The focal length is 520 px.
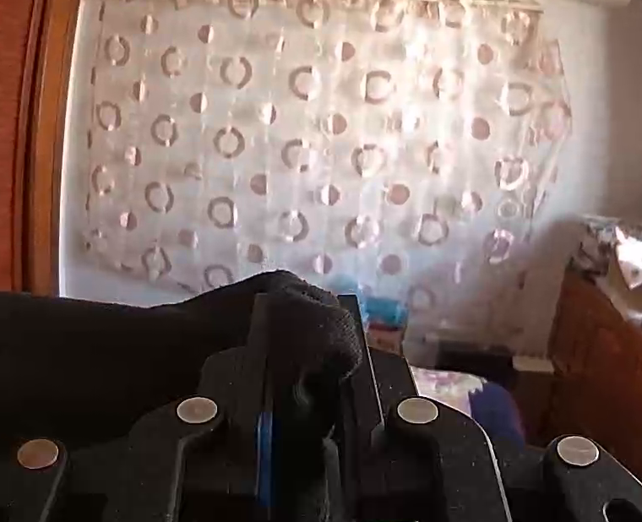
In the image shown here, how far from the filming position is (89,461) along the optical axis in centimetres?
7.1

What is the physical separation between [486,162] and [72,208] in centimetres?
195.1

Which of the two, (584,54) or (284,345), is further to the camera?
(584,54)

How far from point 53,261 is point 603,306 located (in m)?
2.475

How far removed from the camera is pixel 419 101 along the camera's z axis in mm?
2160

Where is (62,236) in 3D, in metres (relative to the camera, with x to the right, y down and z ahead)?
(-1.298, -0.093, 2.510)

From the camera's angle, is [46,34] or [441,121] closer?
[46,34]

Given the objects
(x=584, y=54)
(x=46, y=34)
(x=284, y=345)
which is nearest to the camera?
(x=284, y=345)

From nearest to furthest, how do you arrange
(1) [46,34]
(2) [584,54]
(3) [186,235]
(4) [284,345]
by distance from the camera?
(4) [284,345] → (1) [46,34] → (2) [584,54] → (3) [186,235]

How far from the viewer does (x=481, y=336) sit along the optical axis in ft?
7.645

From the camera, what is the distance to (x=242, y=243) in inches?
94.00

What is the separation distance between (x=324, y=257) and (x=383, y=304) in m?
0.332

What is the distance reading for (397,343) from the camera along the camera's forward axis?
2.178 m

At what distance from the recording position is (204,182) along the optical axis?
92.30 inches

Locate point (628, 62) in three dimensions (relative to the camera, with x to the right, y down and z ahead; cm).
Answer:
(137.3, -82.5, 198.4)

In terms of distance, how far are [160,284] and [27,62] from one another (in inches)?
53.75

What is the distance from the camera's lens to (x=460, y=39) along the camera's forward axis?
2075 millimetres

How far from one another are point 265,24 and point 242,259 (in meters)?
1.040

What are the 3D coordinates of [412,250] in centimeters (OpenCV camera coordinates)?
(39.3, -4.1, 230.3)

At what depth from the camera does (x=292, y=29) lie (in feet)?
7.035

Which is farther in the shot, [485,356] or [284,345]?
[485,356]

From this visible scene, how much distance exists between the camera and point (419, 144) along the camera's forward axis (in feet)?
7.219

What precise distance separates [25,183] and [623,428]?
201.2 centimetres
